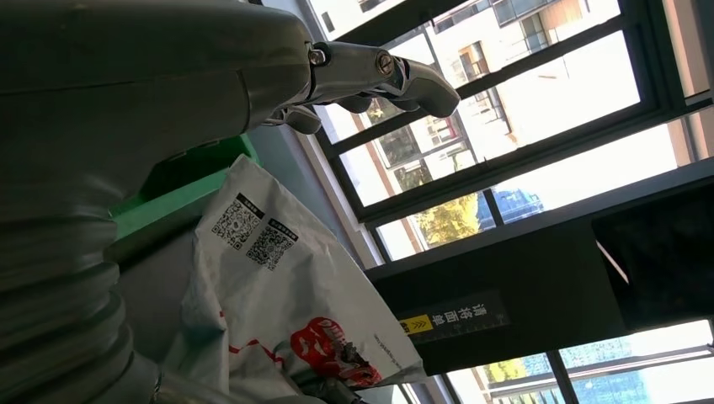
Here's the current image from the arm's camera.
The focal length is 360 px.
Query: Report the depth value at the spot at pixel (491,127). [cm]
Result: 282.8 centimeters
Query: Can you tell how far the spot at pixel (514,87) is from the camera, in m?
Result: 2.702 meters
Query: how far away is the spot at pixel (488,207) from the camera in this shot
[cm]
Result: 313.3 centimeters
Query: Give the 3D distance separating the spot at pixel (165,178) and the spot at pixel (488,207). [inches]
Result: 119.2 inches
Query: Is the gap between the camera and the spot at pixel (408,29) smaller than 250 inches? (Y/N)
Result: Y
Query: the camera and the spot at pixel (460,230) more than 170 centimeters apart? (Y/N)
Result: Y
